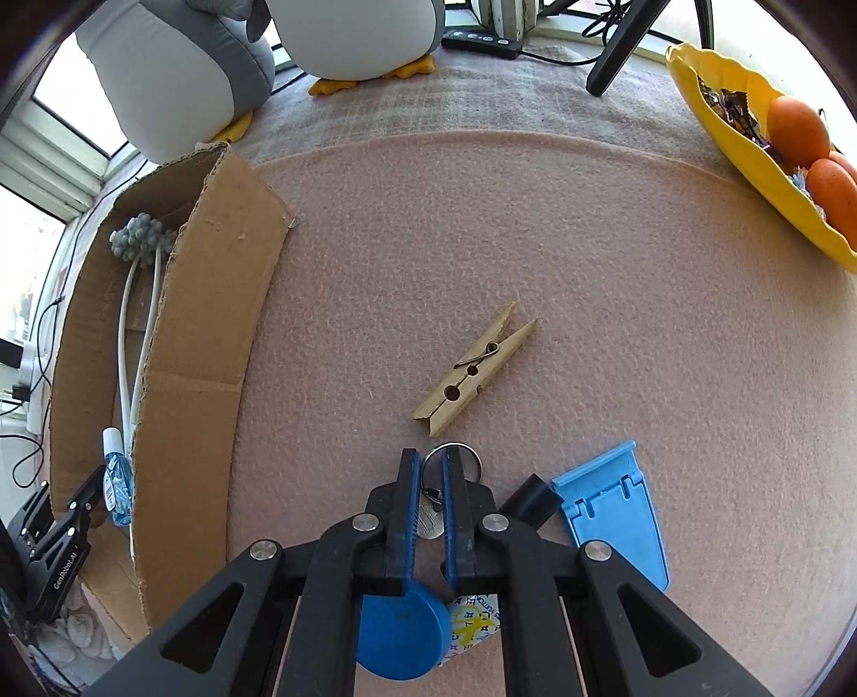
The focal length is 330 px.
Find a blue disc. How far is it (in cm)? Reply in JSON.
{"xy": [406, 635], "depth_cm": 9.8}
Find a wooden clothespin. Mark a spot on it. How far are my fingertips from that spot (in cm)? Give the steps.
Where the fingertips would meet: pixel (433, 465), depth ≈ 12.9 cm
Wooden clothespin: pixel (486, 356), depth ≈ 12.0 cm
Forward = object depth − fingertip depth = 12.0 − 12.9 = -0.9 cm
Right of the fingertips ≈ 1.9 cm
Down from the fingertips ≈ -4.3 cm
Total distance = √(forward² + right² + down²) = √((-0.9)² + 1.9² + (-4.3)²) = 4.8 cm
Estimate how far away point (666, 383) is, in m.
0.12
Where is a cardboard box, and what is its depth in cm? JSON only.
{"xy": [233, 221], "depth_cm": 11.4}
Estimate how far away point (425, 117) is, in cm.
16.3
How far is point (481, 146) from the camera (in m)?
0.15
